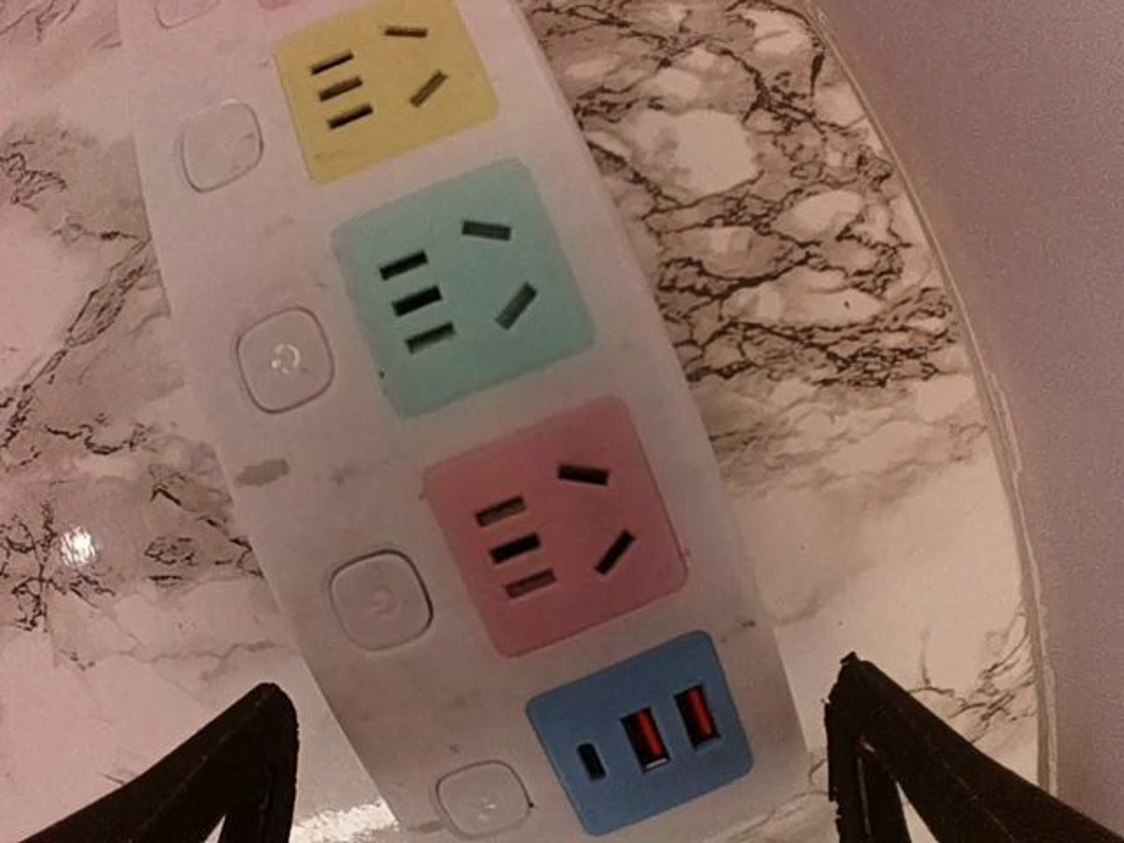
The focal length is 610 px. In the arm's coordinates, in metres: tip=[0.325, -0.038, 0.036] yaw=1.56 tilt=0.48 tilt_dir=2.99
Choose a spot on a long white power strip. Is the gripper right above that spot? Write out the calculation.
Long white power strip: at (462, 443)
Going straight down, the gripper lands at: (554, 724)
Gap right in the image ≈ -0.014 m
Gap up in the image ≈ 0.048 m
Image right, in the arm's axes = (cos(yaw), sin(yaw)) = (cos(1.56), sin(1.56)) = (0.011, 1.000)
Image up, in the arm's axes = (-sin(yaw), cos(yaw)) = (-1.000, 0.011)
Move = gap right × image right + gap up × image up = -0.014 × (0.011, 1.000) + 0.048 × (-1.000, 0.011) = (-0.048, -0.013) m
New position = tip + move = (0.325, -0.038) + (-0.048, -0.013) = (0.277, -0.051) m
Length of the move = √((-0.048)² + (-0.013)²) = 0.050 m
Lined up (within 0.02 m)? 0.050 ≥ 0.02, so no
